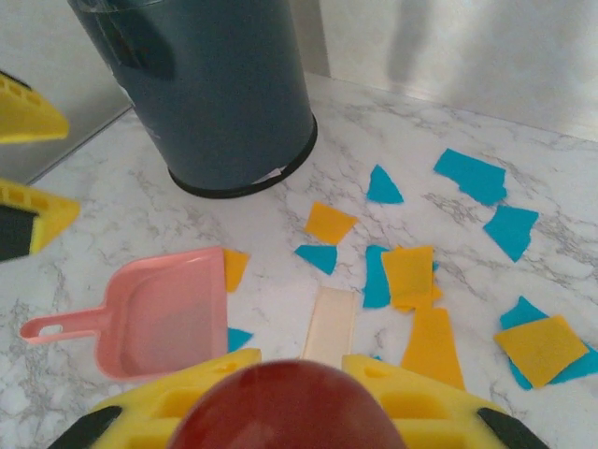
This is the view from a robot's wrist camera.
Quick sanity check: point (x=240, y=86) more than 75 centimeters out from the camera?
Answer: No.
